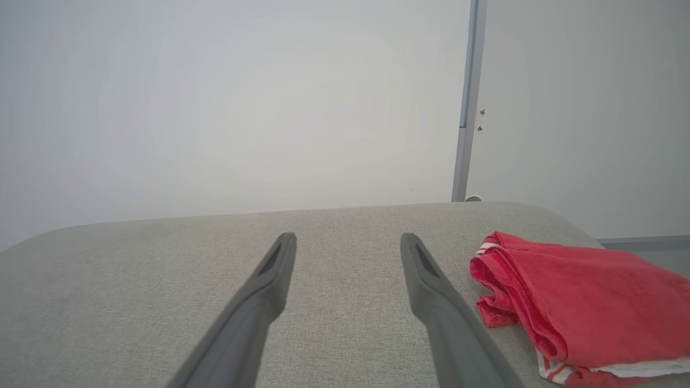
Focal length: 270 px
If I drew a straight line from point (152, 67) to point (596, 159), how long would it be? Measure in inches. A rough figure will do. The direct distance between point (152, 67) and point (596, 159) works out to 43 inches.
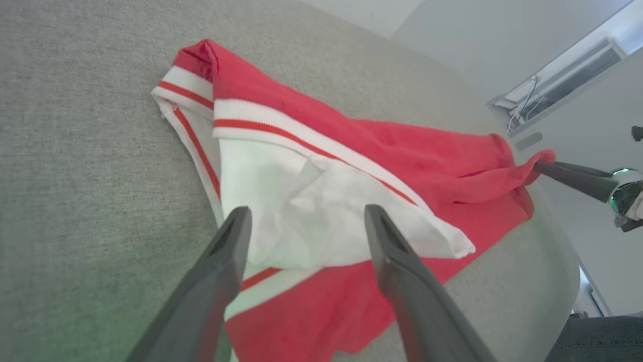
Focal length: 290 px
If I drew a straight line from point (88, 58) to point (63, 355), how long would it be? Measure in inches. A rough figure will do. The direct distance between point (88, 58) and point (63, 355) works out to 5 inches.
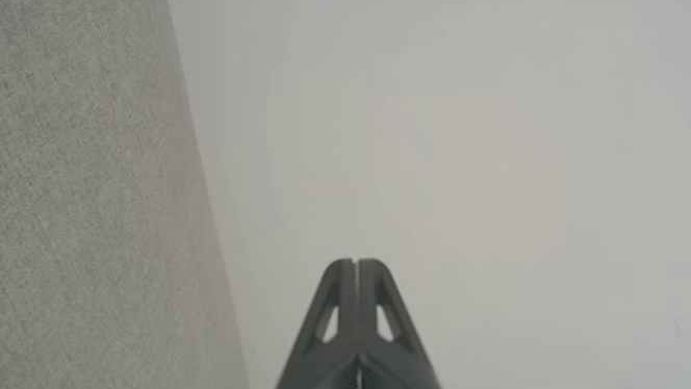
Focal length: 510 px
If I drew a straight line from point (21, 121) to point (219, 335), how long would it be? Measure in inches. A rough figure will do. The direct distance between point (21, 121) and point (219, 335) works out to 12 inches.
